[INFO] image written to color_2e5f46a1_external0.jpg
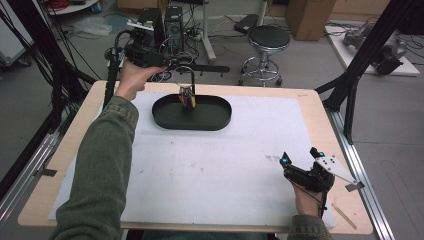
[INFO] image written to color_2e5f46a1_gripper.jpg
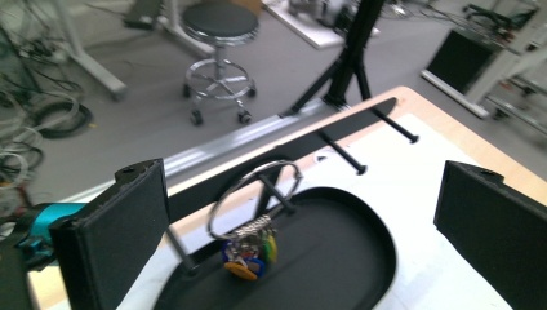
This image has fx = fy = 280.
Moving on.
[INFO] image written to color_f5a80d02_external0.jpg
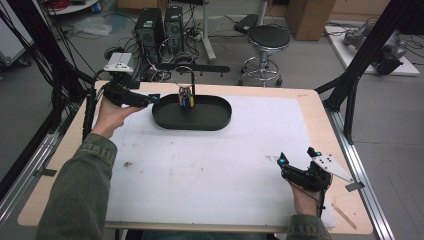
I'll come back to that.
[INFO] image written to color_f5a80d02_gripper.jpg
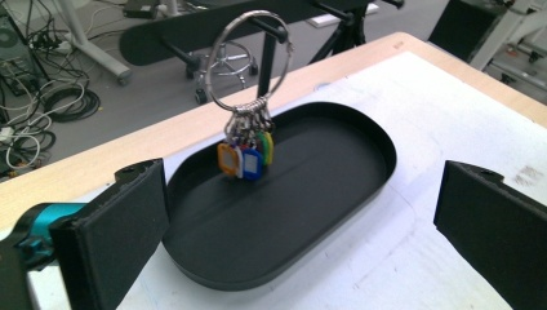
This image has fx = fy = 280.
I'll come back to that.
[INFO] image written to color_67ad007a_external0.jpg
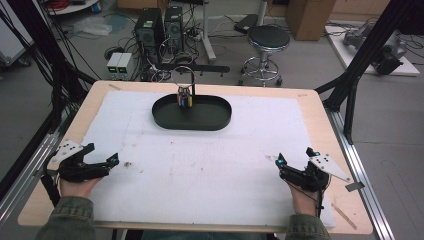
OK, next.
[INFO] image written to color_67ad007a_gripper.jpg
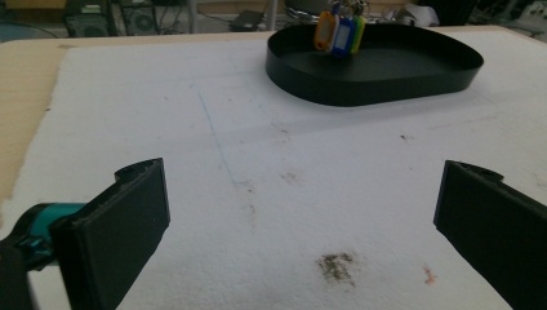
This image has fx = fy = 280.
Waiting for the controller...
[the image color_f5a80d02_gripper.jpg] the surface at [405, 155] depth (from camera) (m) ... 0.39
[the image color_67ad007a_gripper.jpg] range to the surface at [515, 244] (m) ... 0.07
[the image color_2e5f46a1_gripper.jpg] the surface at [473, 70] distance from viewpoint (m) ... 1.82
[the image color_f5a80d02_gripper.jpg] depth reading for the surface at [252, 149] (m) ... 0.29
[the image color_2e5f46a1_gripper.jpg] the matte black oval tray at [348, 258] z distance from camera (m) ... 0.35
